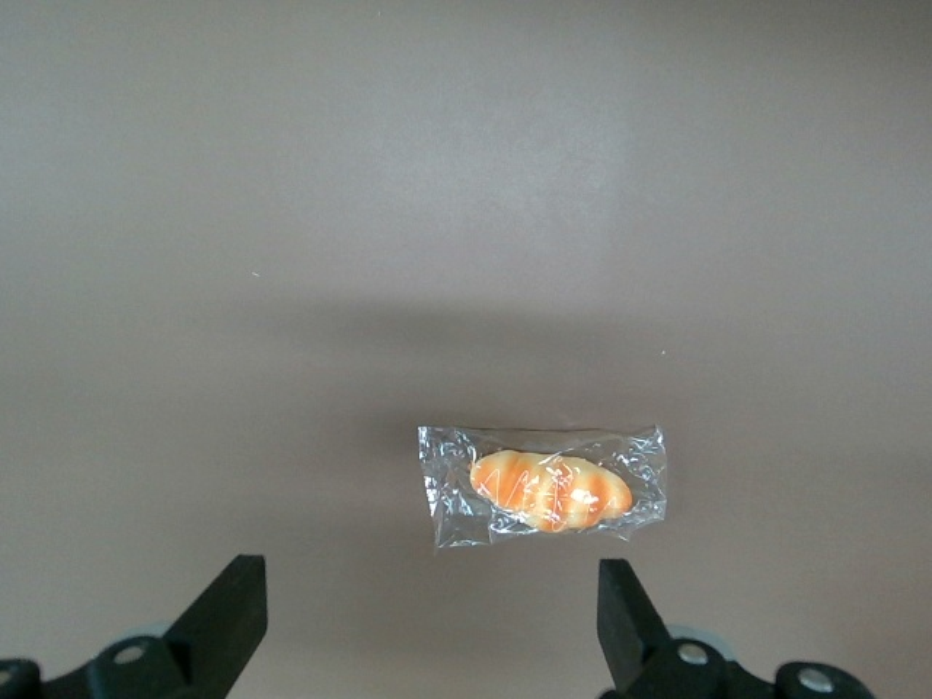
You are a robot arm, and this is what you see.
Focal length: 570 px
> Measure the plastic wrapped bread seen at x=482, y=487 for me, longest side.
approximately 20.3 cm
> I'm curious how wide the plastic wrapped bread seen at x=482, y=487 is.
approximately 8.2 cm
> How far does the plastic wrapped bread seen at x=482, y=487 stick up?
approximately 3.6 cm
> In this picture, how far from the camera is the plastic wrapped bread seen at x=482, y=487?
approximately 45.4 cm
